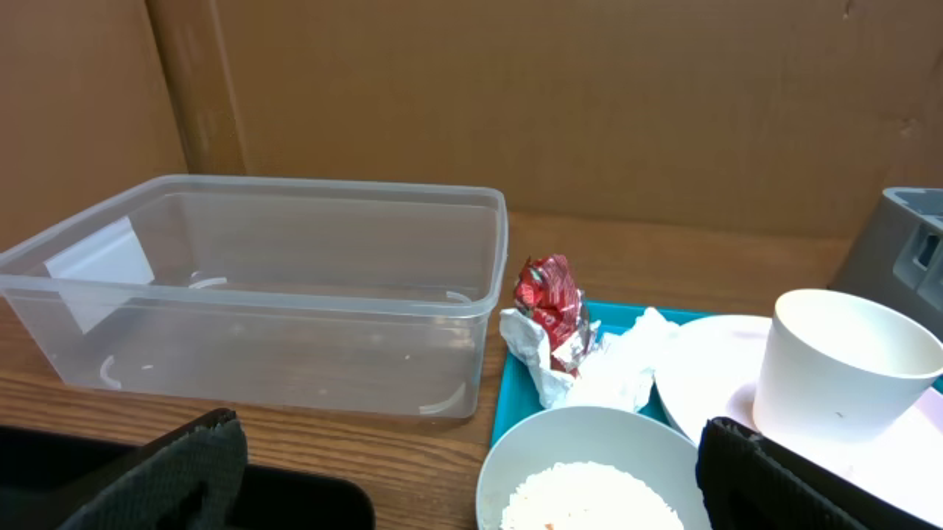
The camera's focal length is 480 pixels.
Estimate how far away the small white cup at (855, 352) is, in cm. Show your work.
Actual size ≈ 8.7 cm
Endpoints: (834, 446), (867, 300)
Size in the image = sqrt((867 - 834)^2 + (446 - 300)^2) = 150 px
Distance = focal length * actual size / size in the image = 480 * 8.7 / 150 = 27.8 cm
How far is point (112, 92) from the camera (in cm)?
58.4
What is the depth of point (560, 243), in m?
0.545
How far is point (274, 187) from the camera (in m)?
0.420
